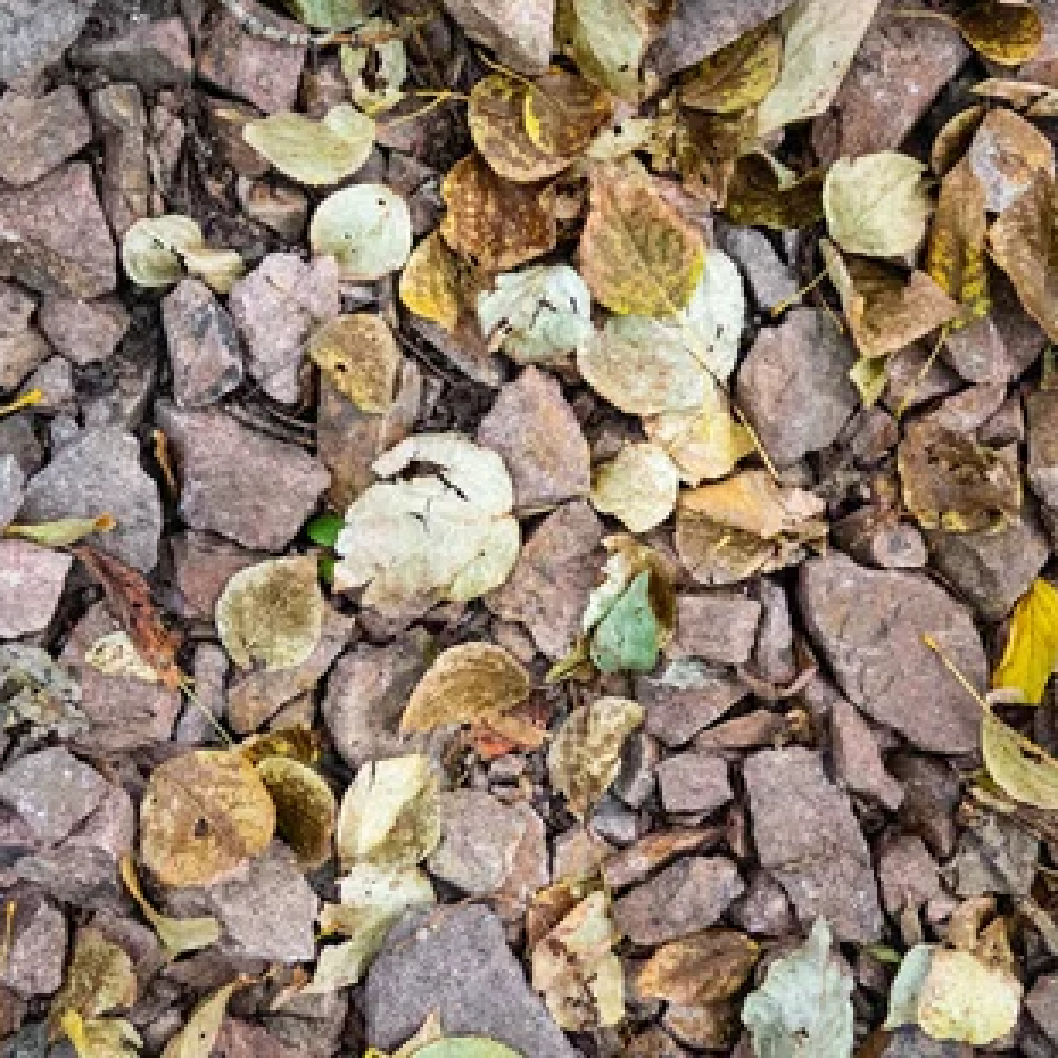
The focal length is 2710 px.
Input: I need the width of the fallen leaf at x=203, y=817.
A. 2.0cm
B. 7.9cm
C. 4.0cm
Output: C
